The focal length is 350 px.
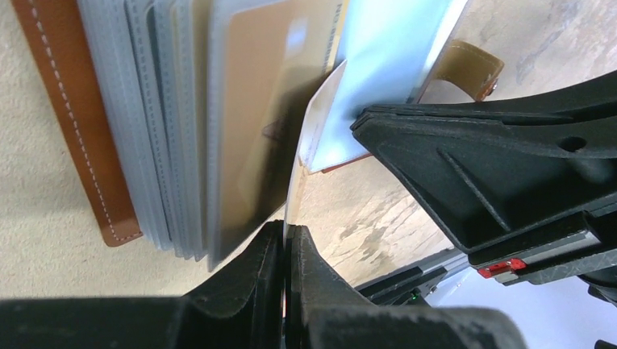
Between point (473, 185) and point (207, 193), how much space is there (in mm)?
114

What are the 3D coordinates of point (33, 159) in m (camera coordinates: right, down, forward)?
(-0.080, -0.004, 0.099)

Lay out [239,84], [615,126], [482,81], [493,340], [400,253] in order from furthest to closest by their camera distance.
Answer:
1. [400,253]
2. [482,81]
3. [615,126]
4. [239,84]
5. [493,340]

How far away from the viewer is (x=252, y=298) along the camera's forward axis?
0.070m

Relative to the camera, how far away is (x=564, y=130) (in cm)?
13.0

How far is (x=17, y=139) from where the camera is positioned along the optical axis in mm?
93

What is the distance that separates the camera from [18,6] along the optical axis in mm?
72

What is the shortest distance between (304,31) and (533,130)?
100 millimetres

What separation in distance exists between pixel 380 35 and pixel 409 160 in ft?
0.190

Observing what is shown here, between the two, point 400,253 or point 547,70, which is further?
point 400,253

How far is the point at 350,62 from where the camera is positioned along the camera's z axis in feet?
0.423

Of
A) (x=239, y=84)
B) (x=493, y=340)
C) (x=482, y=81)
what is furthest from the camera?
(x=482, y=81)

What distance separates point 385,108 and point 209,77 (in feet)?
0.319

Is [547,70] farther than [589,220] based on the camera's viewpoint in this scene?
Yes

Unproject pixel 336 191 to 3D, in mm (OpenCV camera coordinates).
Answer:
(17, 10, 209)

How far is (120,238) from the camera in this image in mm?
134

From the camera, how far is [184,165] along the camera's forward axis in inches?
3.58

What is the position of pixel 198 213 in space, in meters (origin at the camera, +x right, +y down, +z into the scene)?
(-0.032, 0.011, 0.101)

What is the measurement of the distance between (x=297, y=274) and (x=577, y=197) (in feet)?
0.389

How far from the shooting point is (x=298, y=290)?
78 mm

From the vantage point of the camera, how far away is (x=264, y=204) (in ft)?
0.402

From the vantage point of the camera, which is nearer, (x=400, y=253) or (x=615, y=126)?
(x=615, y=126)

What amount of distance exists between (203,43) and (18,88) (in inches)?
2.09
